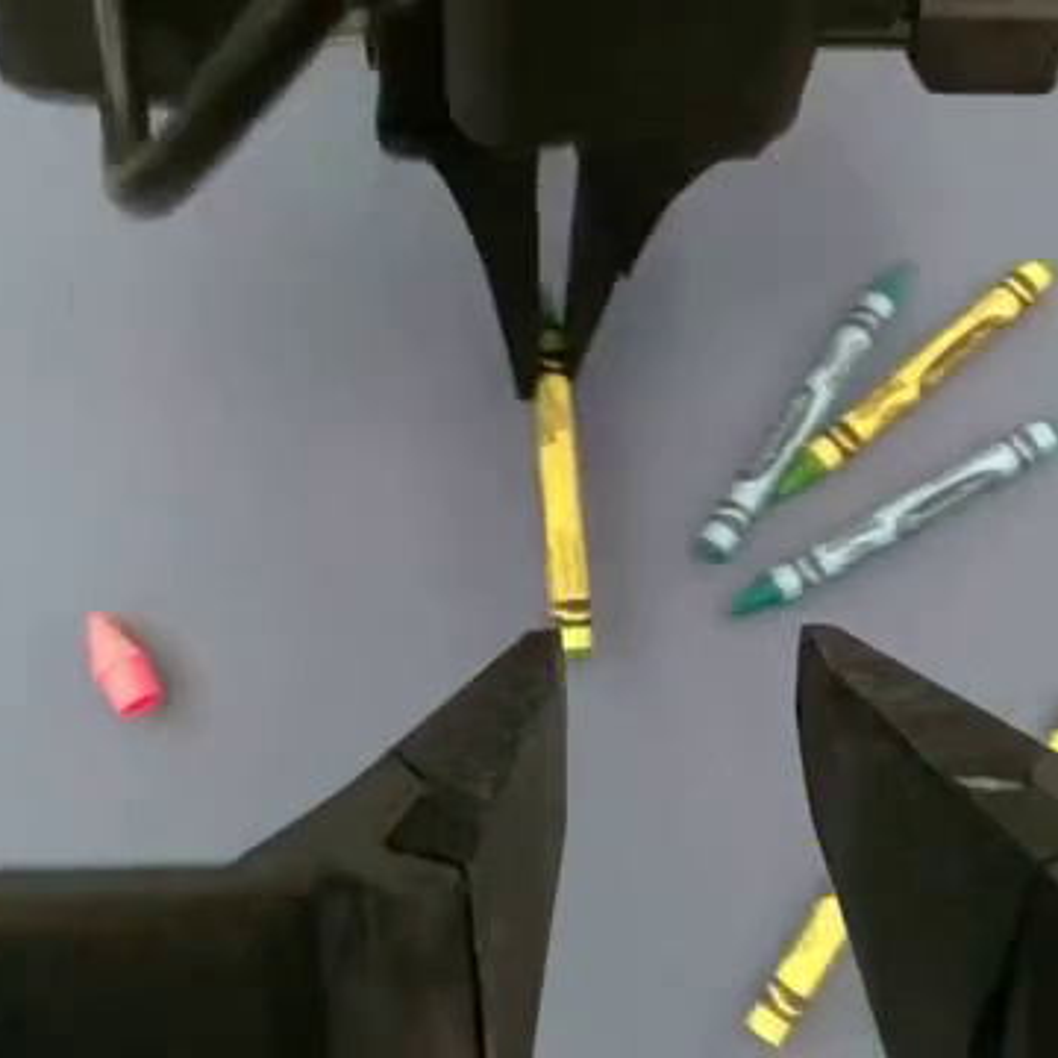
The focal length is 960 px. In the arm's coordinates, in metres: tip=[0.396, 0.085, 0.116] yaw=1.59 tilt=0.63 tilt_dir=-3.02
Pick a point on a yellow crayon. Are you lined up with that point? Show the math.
Yellow crayon: at (1024, 283)
Where the gripper would land, going straight down: (672, 737)
Offset right in the picture ≈ 0.090 m
Offset up in the picture ≈ 0.110 m
Picture right, in the arm's axes = (cos(yaw), sin(yaw)) = (cos(1.59), sin(1.59)) = (-0.019, 1.000)
Picture up, in the arm's axes = (-sin(yaw), cos(yaw)) = (-1.000, -0.019)
Move = offset right × picture right + offset up × picture up = 0.090 × (-0.019, 1.000) + 0.110 × (-1.000, -0.019) = (-0.112, 0.088) m
Goal = tip + move = (0.396, 0.085) + (-0.112, 0.088) = (0.284, 0.173) m
Length of the move = √((-0.112)² + 0.088²) = 0.142 m
Lined up (within 0.02 m)? 0.142 ≥ 0.02, so no
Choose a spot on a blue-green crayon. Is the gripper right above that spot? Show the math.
Blue-green crayon: at (856, 336)
Where the gripper would land, going straight down: (672, 737)
Offset right in the picture ≈ 0.048 m
Offset up in the picture ≈ 0.098 m
Picture right, in the arm's axes = (cos(yaw), sin(yaw)) = (cos(1.59), sin(1.59)) = (-0.019, 1.000)
Picture up, in the arm's axes = (-sin(yaw), cos(yaw)) = (-1.000, -0.019)
Move = offset right × picture right + offset up × picture up = 0.048 × (-0.019, 1.000) + 0.098 × (-1.000, -0.019) = (-0.099, 0.046) m
Goal = tip + move = (0.396, 0.085) + (-0.099, 0.046) = (0.297, 0.131) m
Length of the move = √((-0.099)² + 0.046²) = 0.109 m
Lined up (within 0.02 m)? 0.109 ≥ 0.02, so no
